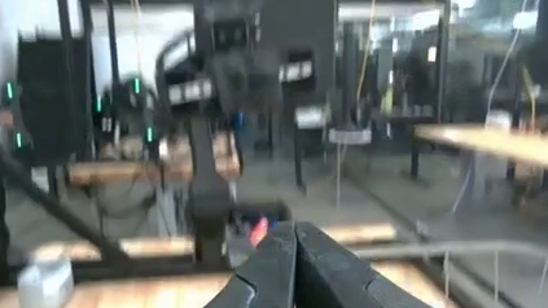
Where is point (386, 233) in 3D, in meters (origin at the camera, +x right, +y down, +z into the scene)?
(0.240, 0.170, 0.899)

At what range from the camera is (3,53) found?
87.10 inches

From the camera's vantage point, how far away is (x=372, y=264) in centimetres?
78.4

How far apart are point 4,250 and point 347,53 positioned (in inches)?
156.69

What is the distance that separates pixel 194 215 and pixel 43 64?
6.428 ft

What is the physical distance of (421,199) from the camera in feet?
12.68

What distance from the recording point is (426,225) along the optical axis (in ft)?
10.83

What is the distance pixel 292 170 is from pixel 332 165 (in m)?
0.42

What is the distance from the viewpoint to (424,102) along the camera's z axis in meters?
4.42

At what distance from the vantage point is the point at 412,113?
4.45 m

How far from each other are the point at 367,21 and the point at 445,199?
1.90 metres

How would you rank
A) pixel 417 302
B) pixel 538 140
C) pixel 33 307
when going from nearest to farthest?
1. pixel 417 302
2. pixel 33 307
3. pixel 538 140

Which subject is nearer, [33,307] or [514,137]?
[33,307]

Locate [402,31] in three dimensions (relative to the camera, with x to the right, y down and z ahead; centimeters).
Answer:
(129.1, -123.2, 432.5)

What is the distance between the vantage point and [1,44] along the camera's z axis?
7.268 ft

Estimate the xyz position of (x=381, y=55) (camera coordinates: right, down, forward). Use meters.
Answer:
(1.087, -1.001, 4.338)

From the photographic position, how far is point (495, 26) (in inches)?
168.42

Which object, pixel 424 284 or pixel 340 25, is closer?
pixel 424 284

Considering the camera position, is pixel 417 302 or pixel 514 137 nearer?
pixel 417 302

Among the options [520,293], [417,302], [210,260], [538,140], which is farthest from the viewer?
[538,140]

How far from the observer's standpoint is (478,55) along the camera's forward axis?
14.198 feet

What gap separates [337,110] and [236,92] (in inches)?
157.44

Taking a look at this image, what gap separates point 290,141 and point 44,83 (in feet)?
8.58
